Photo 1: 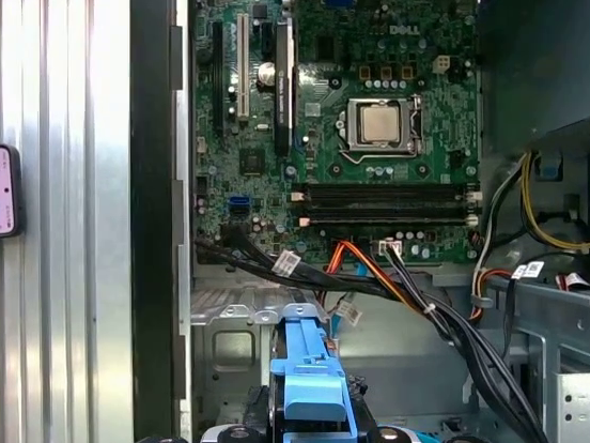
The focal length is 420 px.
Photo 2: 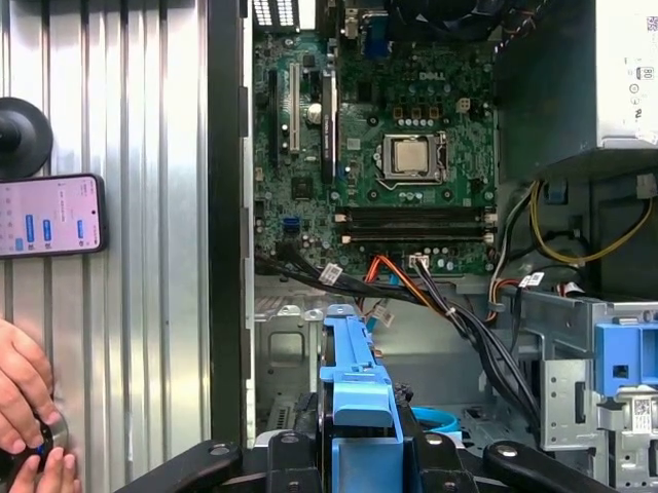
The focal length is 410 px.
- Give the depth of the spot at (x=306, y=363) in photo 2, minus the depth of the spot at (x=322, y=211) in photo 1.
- 73 millimeters
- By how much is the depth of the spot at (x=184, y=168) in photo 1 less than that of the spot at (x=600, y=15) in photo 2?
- 66 millimeters
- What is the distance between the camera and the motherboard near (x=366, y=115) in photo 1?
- 364 millimeters
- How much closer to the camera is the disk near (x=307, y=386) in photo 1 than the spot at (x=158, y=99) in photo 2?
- 299 millimeters
